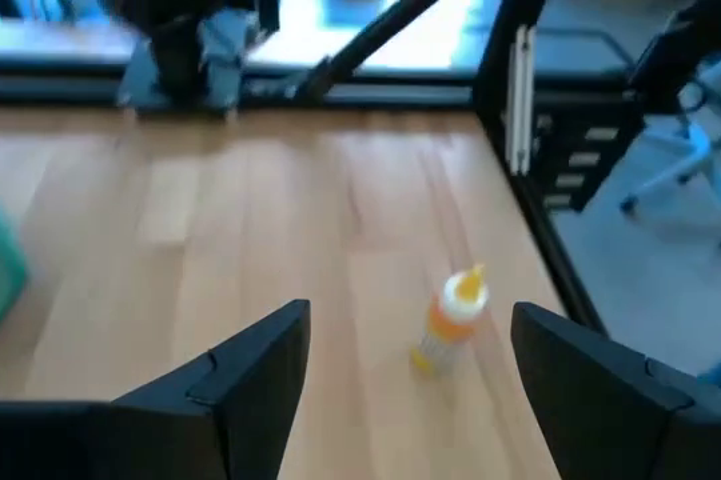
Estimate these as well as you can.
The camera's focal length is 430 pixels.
how wide would u say the small orange bottle is
A rough figure will do.
Answer: Roughly 3 cm.
